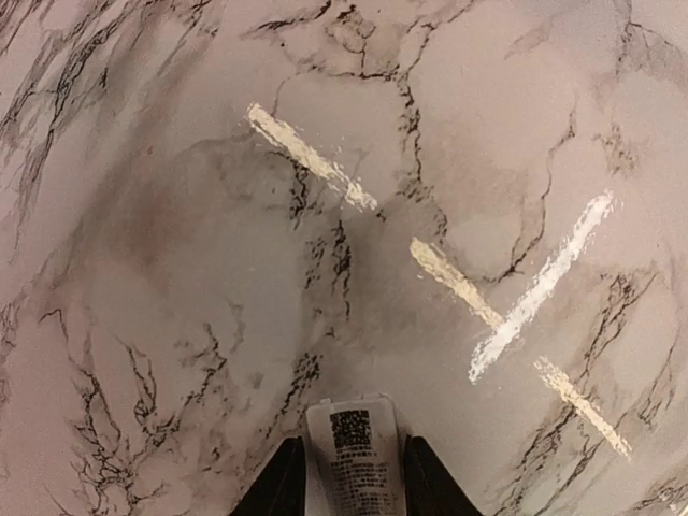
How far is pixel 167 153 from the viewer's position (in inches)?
3.70

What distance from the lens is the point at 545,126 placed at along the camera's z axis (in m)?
0.086

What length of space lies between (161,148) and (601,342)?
0.467 ft

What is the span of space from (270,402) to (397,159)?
0.075m

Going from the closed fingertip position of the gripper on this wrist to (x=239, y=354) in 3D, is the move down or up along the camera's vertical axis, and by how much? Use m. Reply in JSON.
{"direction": "up", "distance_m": 0.028}

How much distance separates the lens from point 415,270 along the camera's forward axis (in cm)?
9.1

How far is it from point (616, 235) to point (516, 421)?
0.062m

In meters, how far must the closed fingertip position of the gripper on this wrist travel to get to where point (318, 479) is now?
0.016

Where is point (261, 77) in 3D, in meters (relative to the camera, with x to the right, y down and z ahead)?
(-0.025, -0.053, 0.091)

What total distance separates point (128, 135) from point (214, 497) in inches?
4.82

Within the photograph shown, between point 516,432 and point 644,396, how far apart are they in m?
0.049

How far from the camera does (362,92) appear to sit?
0.292ft

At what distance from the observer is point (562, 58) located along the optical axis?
83 millimetres

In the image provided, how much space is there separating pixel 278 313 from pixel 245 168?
40mm

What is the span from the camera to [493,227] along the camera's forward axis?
8.9 centimetres

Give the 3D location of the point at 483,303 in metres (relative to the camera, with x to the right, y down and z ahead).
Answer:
(0.035, 0.010, 0.090)

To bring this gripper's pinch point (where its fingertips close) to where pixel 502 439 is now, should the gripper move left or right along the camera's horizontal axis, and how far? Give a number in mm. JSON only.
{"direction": "right", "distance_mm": 44}

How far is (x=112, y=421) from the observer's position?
0.102m

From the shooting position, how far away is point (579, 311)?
8.8cm

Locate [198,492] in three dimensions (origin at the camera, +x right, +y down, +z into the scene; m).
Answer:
(-0.053, 0.079, 0.101)

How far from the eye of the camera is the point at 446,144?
8.8 centimetres

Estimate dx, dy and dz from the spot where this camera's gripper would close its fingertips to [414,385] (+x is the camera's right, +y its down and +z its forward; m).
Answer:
(0.016, -0.021, 0.000)
